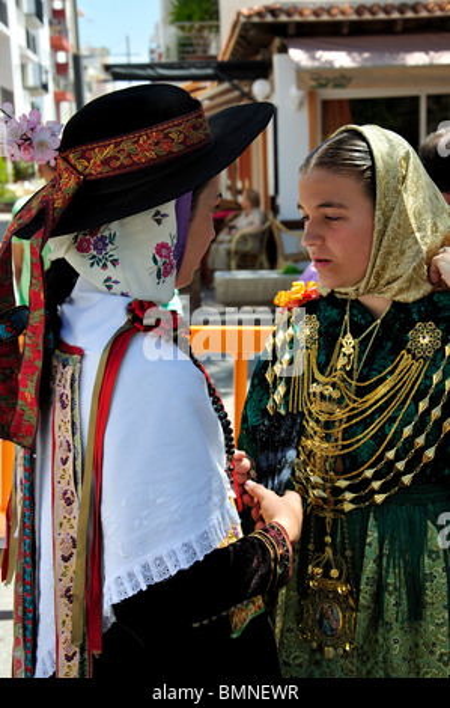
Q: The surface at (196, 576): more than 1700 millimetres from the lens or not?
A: nope
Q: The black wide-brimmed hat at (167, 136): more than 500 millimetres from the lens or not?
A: yep
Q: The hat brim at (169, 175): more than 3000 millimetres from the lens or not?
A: nope
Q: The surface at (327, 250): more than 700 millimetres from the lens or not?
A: yep
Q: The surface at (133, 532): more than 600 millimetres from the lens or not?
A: yep
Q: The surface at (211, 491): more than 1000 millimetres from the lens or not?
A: yep
